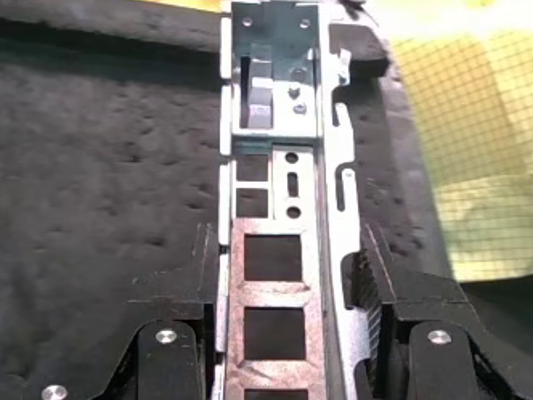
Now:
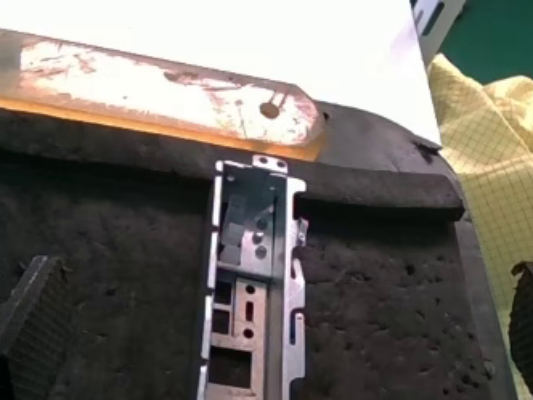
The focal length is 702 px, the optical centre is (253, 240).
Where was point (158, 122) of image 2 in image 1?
out of view
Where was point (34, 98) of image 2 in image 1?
out of view
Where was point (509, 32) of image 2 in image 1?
out of view
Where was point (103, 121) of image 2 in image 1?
out of view
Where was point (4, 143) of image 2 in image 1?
out of view
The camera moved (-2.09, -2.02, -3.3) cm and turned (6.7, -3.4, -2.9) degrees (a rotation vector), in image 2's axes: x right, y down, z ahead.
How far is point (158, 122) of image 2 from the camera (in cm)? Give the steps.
Same point in image 1: out of view, so can't triangulate
Depth ≈ 29.0 cm
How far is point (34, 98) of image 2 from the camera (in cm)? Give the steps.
Same point in image 1: out of view, so can't triangulate
Depth ≈ 27.8 cm
